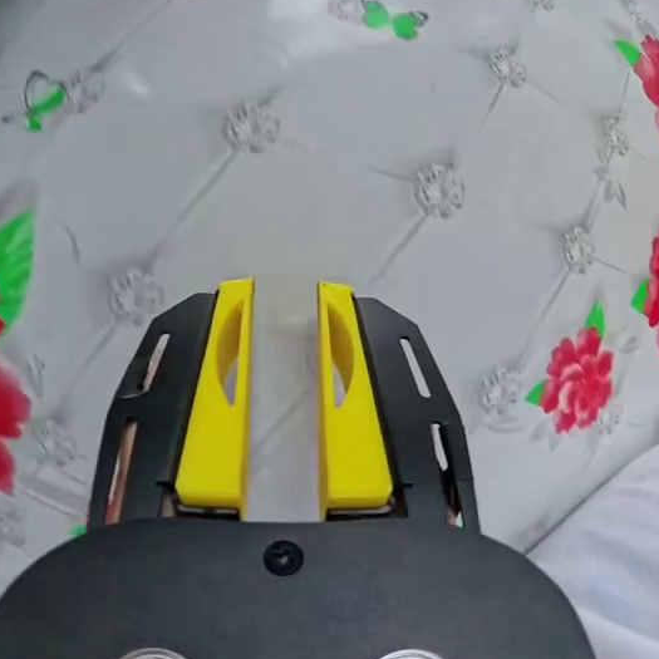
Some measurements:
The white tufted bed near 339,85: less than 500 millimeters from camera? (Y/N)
Y
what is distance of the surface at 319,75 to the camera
About 7.9 inches from the camera.
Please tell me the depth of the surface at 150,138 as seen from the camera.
It's about 7.5 inches away.
